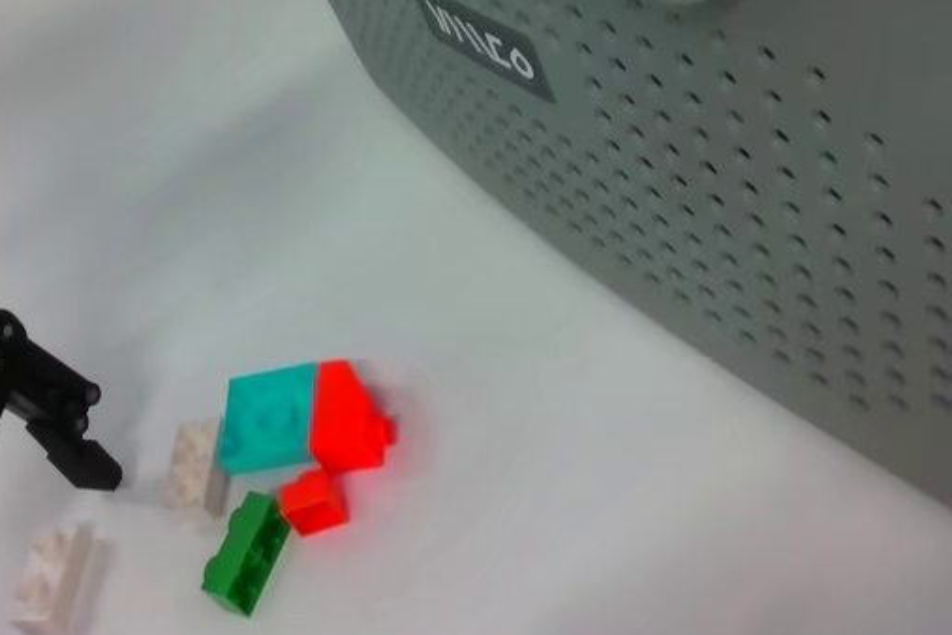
Query: How far should the jaws open to grab the red block near (310, 502)? (in centimetres)
Result: 1.7 centimeters
Query: Which of these two is further from the camera: the grey-green storage bin, the teal block near (269, 404)?
Result: The teal block
Query: The teal block near (269, 404) is how far from the red block near (310, 502)? (in centimetres)
Result: 4.3 centimeters
Query: How far is the red block near (310, 502) from me, looking through this camera? (in centimetres)
Result: 32.2 centimeters
